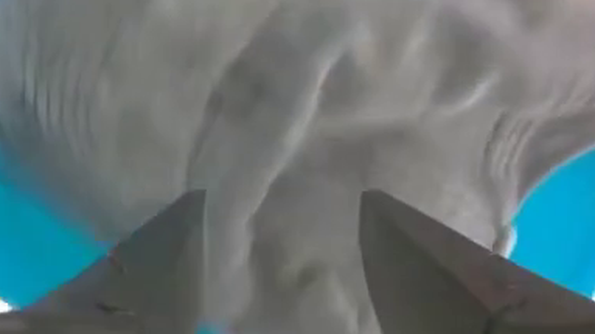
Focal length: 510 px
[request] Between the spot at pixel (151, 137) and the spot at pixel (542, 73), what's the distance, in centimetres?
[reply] 13.5 centimetres.
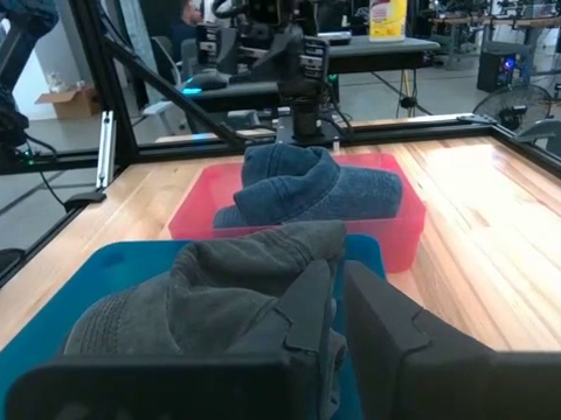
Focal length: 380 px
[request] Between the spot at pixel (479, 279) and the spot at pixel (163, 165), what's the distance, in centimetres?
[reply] 60.9 centimetres.
